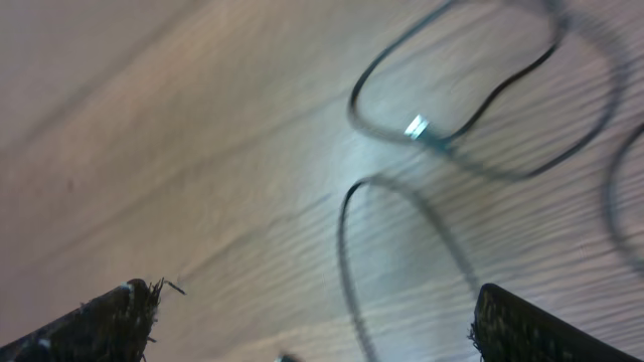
**Question:** Along the viewing direction, how far away is the spot at pixel 463,130, in cm?
**Answer:** Estimated at 29.7 centimeters.

**Question:** What depth does the camera see the spot at pixel 135,220 at, in cm?
**Answer:** The camera is 41.5 centimeters from the spot at pixel 135,220.

**Question:** Check: the spot at pixel 623,55 nearer than 50 centimeters to camera? Return a boolean.
**Answer:** true

**Question:** Order the spot at pixel 537,92 and the spot at pixel 198,69 by distance to the camera: which is closest?
**Answer:** The spot at pixel 537,92, it seems.

**Question:** What's the as-the-crow-flies distance from the spot at pixel 198,69 to the spot at pixel 222,89, in cm?
**Answer:** approx 4.0 centimeters

**Question:** Does the gap between the lens and the spot at pixel 222,89 exceed 70 centimeters? Return a boolean.
**Answer:** false

